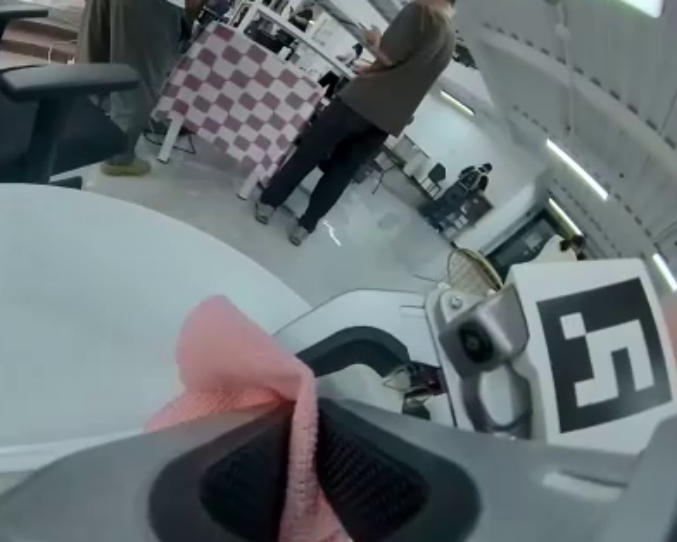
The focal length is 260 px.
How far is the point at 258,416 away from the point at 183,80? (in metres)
distance from the point at 258,416 to the point at 183,80 is roughly 1.418 metres

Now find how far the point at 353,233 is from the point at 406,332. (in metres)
From the point at 406,332 to the point at 353,233 it is 2.242 metres.

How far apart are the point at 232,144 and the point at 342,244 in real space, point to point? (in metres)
The straight-line distance between the point at 232,144 and the point at 342,244 is 1.134 metres.

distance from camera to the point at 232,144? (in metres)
In camera coordinates, the point at 232,144 has a depth of 1.225 metres.

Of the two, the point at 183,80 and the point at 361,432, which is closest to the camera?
Looking at the point at 183,80 and the point at 361,432, the camera sits closer to the point at 361,432.

